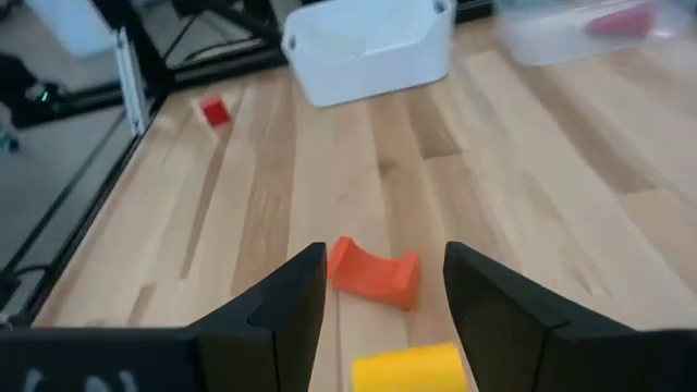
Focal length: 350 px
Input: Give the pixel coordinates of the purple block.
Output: Purple block not visible.
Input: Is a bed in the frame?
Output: Nope.
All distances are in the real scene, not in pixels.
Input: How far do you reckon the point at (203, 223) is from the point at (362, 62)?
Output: 24.7 cm.
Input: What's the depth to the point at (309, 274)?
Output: 8.2 cm.
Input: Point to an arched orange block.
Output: (375, 271)
